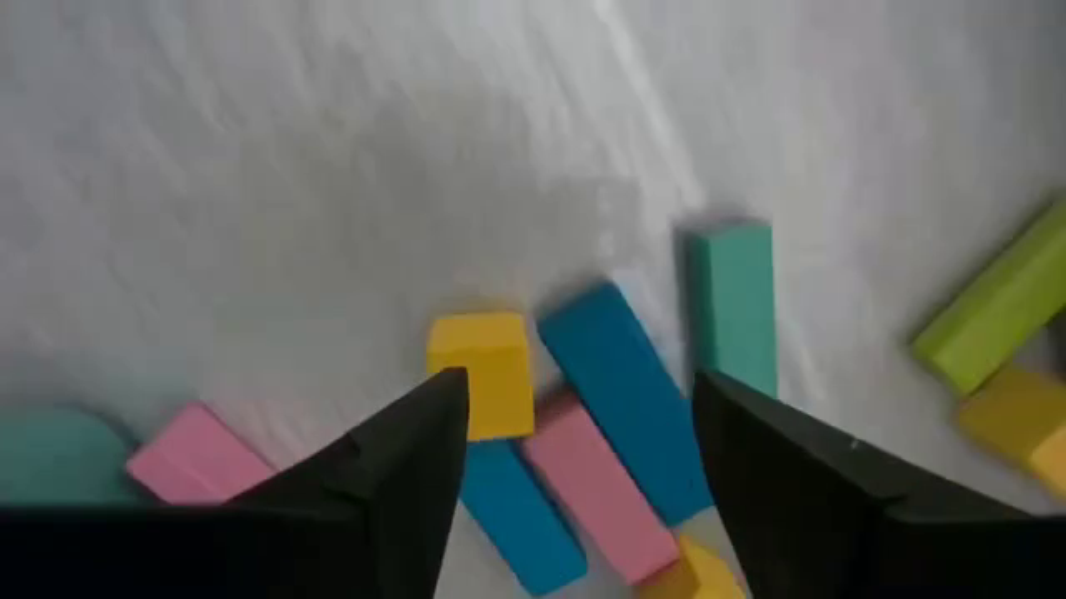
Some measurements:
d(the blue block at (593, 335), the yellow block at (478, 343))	4.1 cm
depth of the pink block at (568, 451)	18.9 cm
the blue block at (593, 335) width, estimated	3.0 cm
